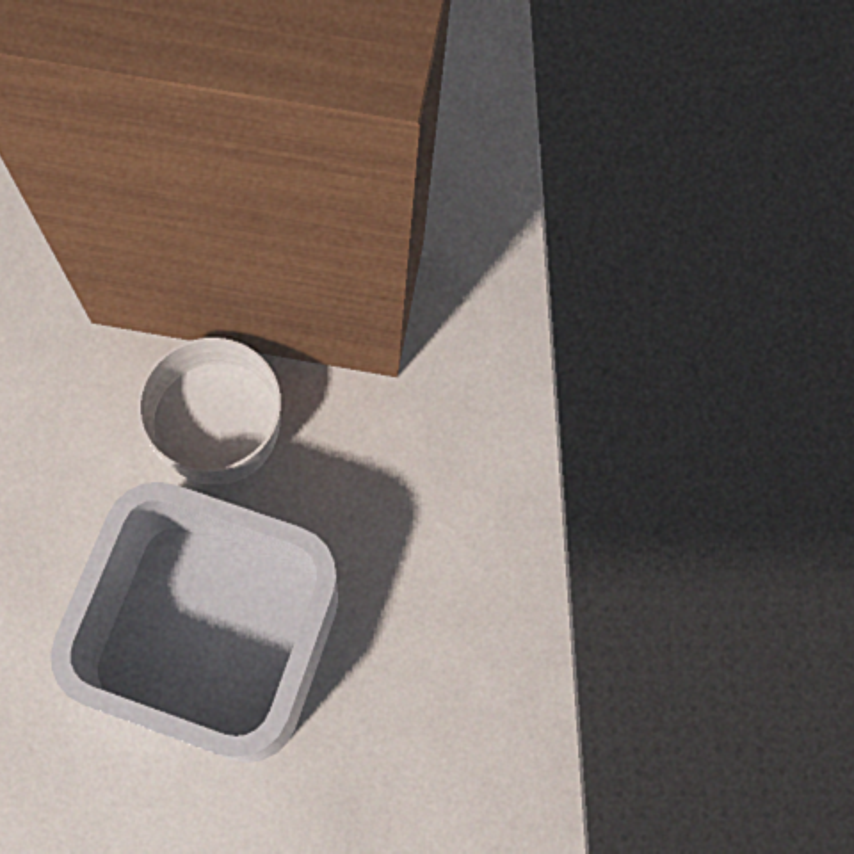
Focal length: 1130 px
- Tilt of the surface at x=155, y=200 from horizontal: 90°
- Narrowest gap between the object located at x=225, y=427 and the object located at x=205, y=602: 1.3 cm
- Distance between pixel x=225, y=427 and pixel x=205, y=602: 8.1 cm
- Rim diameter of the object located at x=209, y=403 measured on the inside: 6.1 cm
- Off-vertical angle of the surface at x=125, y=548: 0°
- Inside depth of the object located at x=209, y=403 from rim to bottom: 2.4 cm
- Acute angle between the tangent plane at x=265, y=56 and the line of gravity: 90°
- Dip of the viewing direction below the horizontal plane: 71°
